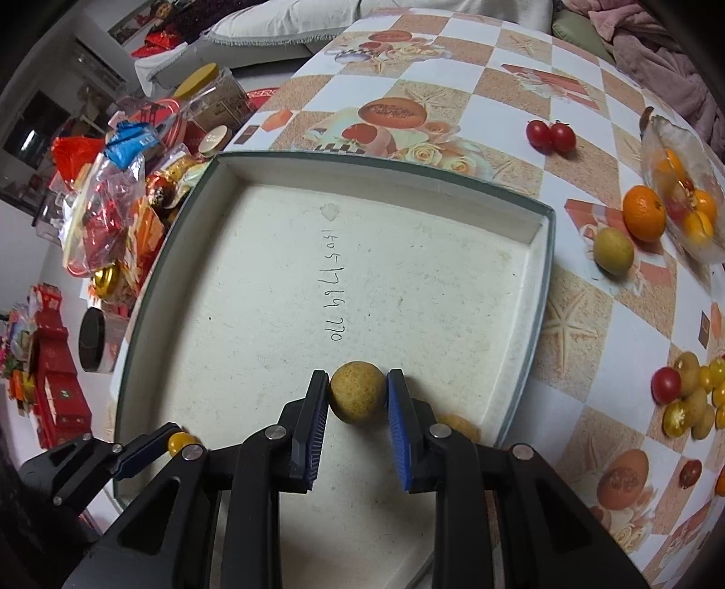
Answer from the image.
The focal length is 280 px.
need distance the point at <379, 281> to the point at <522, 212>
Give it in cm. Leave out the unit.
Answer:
7.9
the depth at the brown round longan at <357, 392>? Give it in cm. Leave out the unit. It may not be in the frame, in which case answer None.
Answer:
10.8
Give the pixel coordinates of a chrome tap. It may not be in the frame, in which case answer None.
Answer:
None
